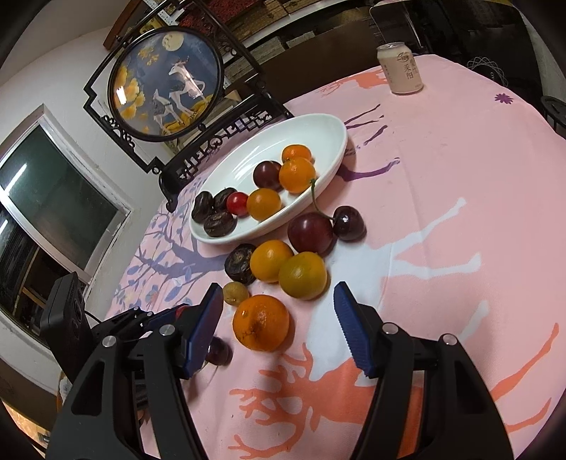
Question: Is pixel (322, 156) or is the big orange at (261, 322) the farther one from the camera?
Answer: Pixel (322, 156).

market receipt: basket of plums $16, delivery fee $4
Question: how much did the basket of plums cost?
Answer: the basket of plums cost $16.

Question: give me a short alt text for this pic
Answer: robot gripper reaching over fruit on a patterned table

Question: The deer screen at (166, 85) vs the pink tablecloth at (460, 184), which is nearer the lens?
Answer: The pink tablecloth.

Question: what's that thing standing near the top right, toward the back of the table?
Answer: it's a drink can.

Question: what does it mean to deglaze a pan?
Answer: adding liquid to loosen the browned bits

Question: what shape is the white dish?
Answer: oval

